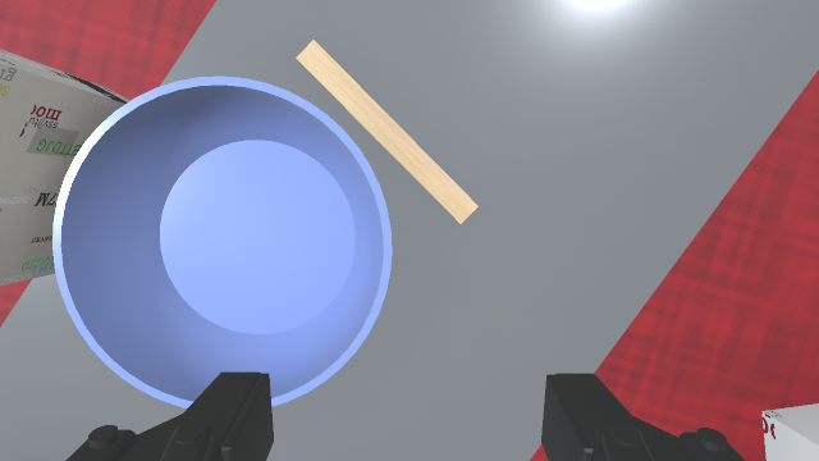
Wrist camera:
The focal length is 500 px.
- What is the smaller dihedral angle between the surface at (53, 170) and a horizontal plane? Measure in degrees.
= 90
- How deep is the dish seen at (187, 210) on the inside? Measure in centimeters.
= 3.7
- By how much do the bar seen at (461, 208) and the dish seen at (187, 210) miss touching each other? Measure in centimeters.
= 1.5
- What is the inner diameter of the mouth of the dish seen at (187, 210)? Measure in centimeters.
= 9.9
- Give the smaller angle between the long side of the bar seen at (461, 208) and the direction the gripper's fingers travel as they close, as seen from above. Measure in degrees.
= 45
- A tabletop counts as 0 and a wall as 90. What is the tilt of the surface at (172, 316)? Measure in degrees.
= 59
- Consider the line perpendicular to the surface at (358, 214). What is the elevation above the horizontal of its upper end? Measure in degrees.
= 34
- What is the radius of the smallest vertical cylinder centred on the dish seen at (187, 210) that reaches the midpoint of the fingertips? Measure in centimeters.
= 6.6
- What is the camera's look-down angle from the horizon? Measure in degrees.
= 86
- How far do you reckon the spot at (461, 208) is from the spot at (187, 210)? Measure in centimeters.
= 10.4
